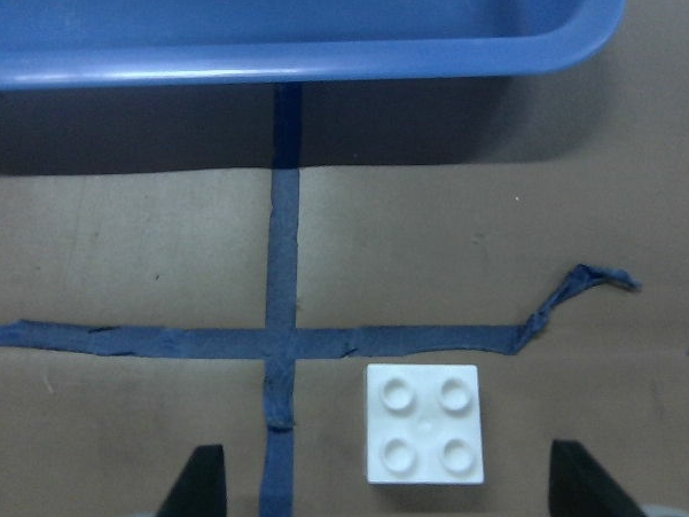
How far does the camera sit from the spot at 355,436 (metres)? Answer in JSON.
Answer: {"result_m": 0.167}
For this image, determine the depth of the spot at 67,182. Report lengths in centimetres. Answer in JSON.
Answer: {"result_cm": 19.3}
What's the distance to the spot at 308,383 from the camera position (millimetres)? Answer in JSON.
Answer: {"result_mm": 172}
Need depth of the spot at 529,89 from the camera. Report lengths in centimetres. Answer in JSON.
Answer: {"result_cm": 20.3}
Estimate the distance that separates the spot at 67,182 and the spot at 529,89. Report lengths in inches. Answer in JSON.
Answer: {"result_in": 6.9}
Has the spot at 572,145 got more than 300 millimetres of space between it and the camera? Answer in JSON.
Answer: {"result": false}
